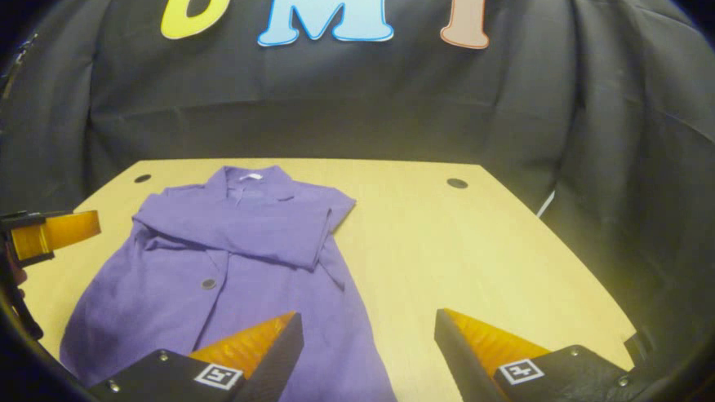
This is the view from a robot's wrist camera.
1. What is the depth value of the spot at pixel (310, 183)? Answer in a sentence.
The distance from the camera to the spot at pixel (310, 183) comes out to 56.6 cm.
2. What is the depth value of the spot at pixel (543, 68)? Answer in a sentence.
The distance from the camera to the spot at pixel (543, 68) comes out to 49.9 cm.
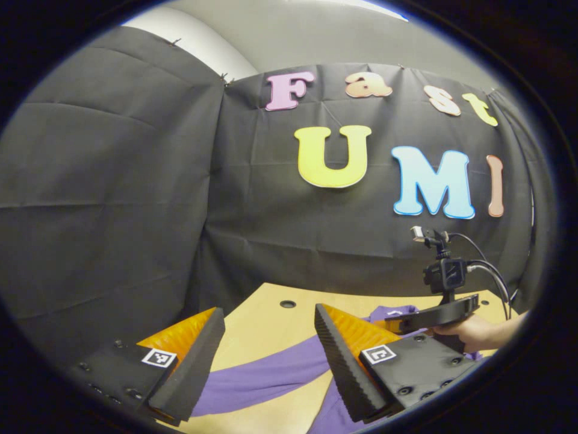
3. What is the depth value of the spot at pixel (178, 186)? Answer in a sentence.
The distance from the camera to the spot at pixel (178, 186) comes out to 86.4 cm.
4. What is the depth value of the spot at pixel (312, 206)? Answer in a sentence.
The distance from the camera to the spot at pixel (312, 206) comes out to 83.5 cm.
